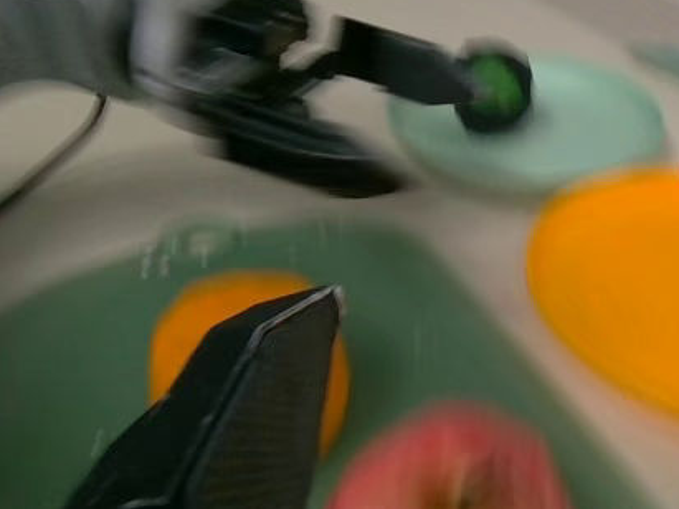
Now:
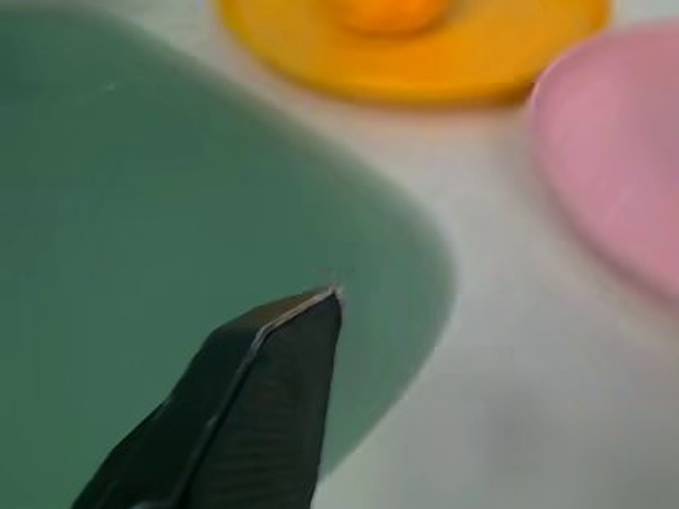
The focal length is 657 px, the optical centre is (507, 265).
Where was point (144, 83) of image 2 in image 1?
[449, 336]
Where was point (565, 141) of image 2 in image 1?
out of view
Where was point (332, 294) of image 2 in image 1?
on the gripper
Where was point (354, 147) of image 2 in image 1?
[647, 472]
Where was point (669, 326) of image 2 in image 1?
out of view
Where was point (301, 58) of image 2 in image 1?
[598, 336]
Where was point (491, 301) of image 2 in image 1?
out of view
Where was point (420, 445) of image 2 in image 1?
out of view
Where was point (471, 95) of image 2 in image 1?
out of view
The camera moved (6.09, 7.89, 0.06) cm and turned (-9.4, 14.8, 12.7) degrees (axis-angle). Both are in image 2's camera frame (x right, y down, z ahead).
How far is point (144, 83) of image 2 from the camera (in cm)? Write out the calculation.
Same point in image 1: (449, 336)
Lens distortion: small
Corrected for the turn = (449, 336) rotated by (9.4, -14.8, -12.7) degrees = (278, 260)
Disparity in y = 260 − 83 = 177 px
Pixels from centre = 260 − 265 = -5 px
Depth = (focal length × move down − pixels from centre × move ahead) / disparity = (657 × 7.89 − (-5) × 0.06) / 177 = (5183.73 − (-0.3)) / 177 = 5184.03 / 177 = 29.3 cm
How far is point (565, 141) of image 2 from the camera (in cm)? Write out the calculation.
Same point in image 1: out of view, so can't triangulate
Depth ≈ 26.8 cm
